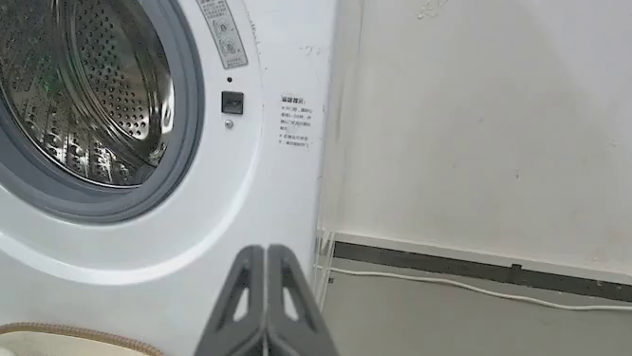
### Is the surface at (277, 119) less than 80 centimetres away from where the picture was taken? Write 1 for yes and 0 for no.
1

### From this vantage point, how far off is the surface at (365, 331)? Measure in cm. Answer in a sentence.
Looking through the camera, the surface at (365, 331) is about 88 centimetres away.

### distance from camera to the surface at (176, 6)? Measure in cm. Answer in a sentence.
The range from the camera to the surface at (176, 6) is 44 centimetres.

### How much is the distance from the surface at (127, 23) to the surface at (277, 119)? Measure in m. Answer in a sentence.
The surface at (127, 23) and the surface at (277, 119) sit about 0.51 metres from each other.

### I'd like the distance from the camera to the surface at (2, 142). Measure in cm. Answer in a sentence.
In camera coordinates, the surface at (2, 142) has a depth of 55 centimetres.

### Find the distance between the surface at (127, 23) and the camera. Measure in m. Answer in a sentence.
The distance from the camera to the surface at (127, 23) is 0.80 metres.

